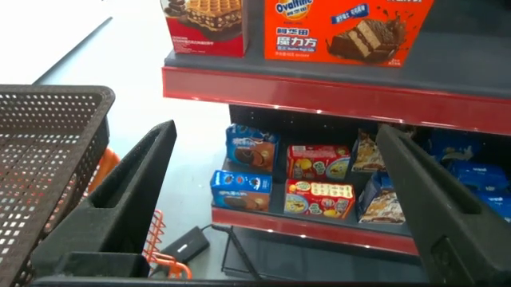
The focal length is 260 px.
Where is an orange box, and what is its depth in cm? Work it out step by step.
Position in the image: (343, 32)
Edge pixels: (265, 33), (417, 33)
Size in pixels = 417 - 265 = 152 px
Real size ≈ 17.3 cm
Depth = focal length × real size / size in pixels = 260 × 17.3 / 152 = 29.6 cm
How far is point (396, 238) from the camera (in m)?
0.611
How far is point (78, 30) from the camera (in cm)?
247.1
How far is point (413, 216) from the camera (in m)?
0.100
